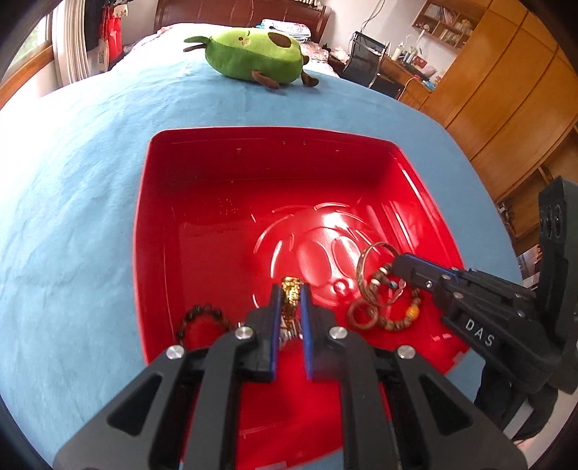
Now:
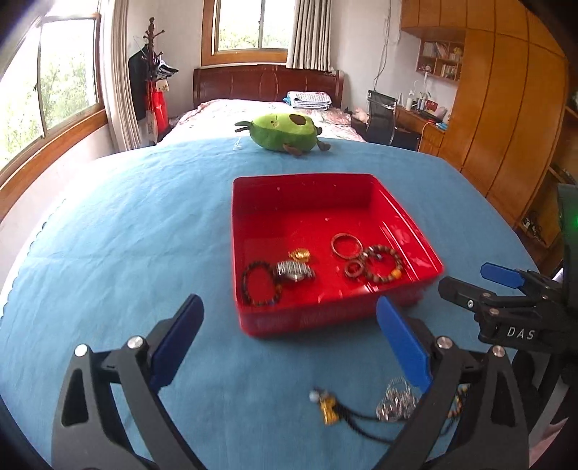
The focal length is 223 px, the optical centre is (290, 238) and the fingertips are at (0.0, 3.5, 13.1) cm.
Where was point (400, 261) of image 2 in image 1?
[418, 291]
